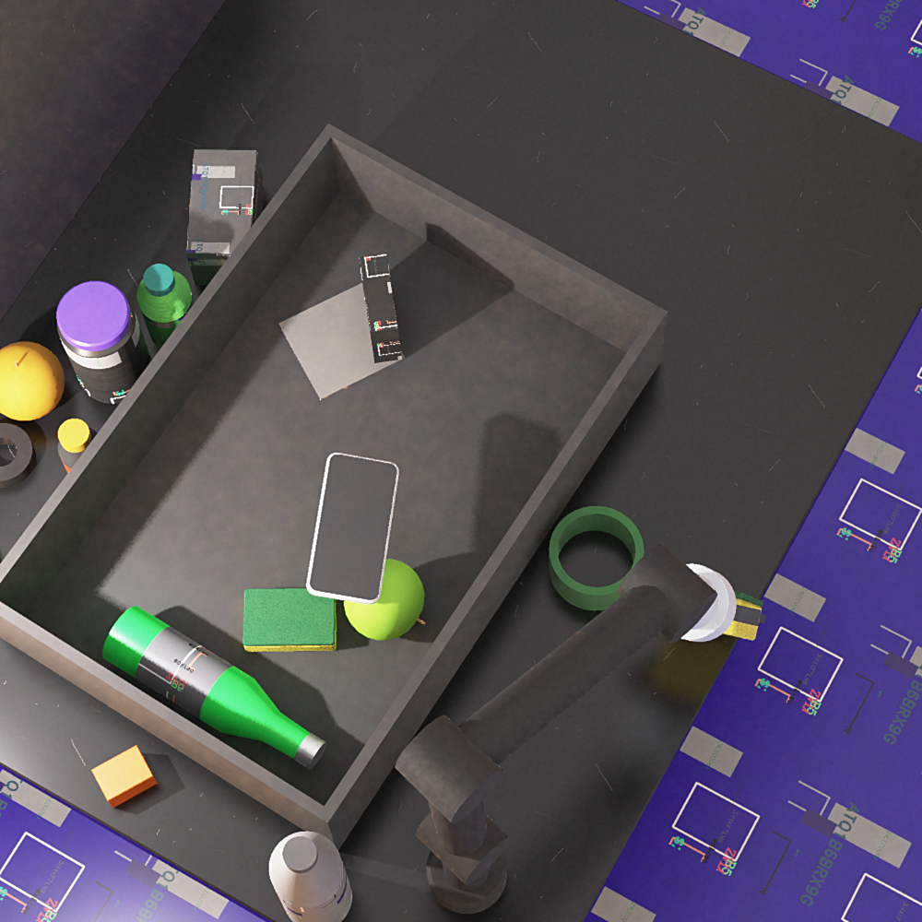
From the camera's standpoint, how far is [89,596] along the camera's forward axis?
2315 millimetres

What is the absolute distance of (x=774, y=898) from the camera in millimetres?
2967

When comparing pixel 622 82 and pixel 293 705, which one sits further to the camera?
pixel 622 82

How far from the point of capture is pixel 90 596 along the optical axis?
2316 millimetres

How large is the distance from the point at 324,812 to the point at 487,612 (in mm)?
274

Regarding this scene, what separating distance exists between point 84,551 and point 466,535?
15.06 inches

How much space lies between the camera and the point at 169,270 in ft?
7.605

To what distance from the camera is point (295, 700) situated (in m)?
2.271

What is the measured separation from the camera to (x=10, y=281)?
8.690ft

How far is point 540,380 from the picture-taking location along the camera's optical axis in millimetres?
2390

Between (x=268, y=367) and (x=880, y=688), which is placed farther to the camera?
(x=880, y=688)

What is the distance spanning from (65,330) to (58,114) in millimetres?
386

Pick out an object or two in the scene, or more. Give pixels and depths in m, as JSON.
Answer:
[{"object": "phone", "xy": [353, 528], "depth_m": 2.237}, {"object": "bottle", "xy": [163, 301], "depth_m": 2.327}]

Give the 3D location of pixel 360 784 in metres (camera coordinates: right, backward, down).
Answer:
(-0.092, -2.150, 0.297)

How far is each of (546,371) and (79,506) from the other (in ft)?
1.617

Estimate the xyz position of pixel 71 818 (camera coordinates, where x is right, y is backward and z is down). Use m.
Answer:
(-0.505, -3.028, 0.463)

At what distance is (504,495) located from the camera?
2.344 metres
